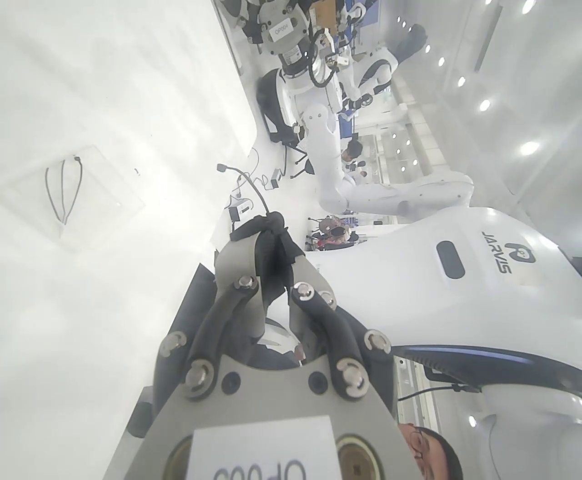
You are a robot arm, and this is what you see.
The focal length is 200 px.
Q1. The spot at 206,244 — depth?
A1. It's about 48 centimetres away.

Q2. Camera-to-spot at 358,272 range?
A2. I'd say 40 centimetres.

Q3. Is it the spot at 115,252 or the spot at 257,326 that's closer to the camera?
A3. The spot at 257,326, by the look of it.

Q4. Please estimate how far the spot at 206,244 lies from the spot at 145,114.
A4. Estimated: 27 centimetres.

Q5. The spot at 406,131 vs the spot at 391,308, which is nearer the lens?
A5. Closer: the spot at 391,308

Q6. What's the z-distance of the spot at 145,114 from the camera?
A6. It's 35 centimetres away.

